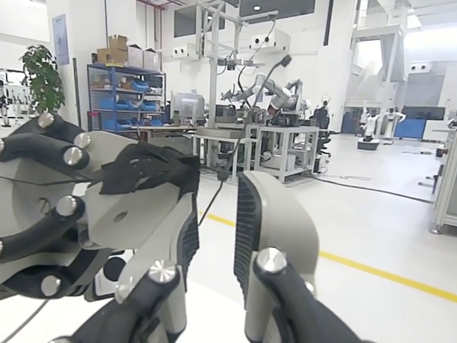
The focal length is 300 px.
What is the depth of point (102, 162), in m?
0.123
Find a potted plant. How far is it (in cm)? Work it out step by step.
Position in the image: (39, 62)
Opposite edges: (27, 82), (58, 74)
Size in the image = sqrt((58 - 27)**2 + (82 - 74)**2) = 32 px
True size ~ 47.2 cm
Depth = focal length * true size / size in the image = 300 * 47.2 / 32 = 442.5 cm
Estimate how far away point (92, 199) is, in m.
0.108
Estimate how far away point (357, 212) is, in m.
3.110
